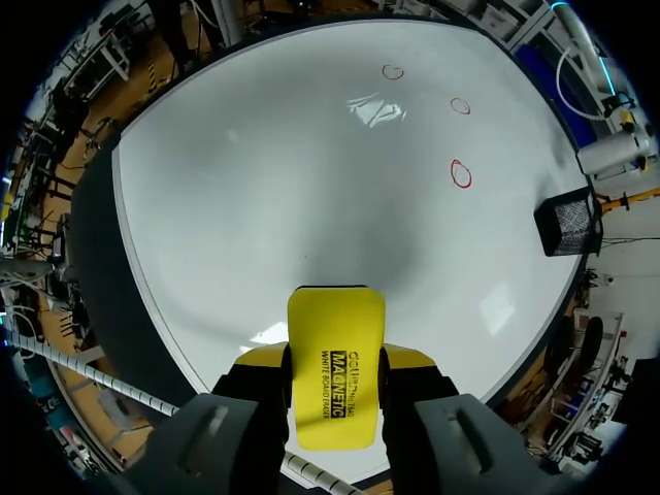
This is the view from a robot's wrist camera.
1. What's the range from the camera to the point at column 291, row 276? Use centimeters.
17.5 centimeters
2. How far into the scene is the point at column 467, row 174, counting from the camera? Use centimeters.
19.6 centimeters
3. what depth is the point at column 469, row 141 at
Use centimeters.
20.0 centimeters
4. Does the point at column 510, row 203 sit beyond the 10 centimeters mark from the camera? (yes/no)
yes
5. If I'm looking through this camera, how far away is the point at column 494, row 303? Use centimeters.
18.9 centimeters
6. Estimate depth: the point at column 426, row 209. Use centimeters.
18.8 centimeters
7. Along the viewing direction, how far away is the point at column 452, row 178? Use centimeters.
19.3 centimeters
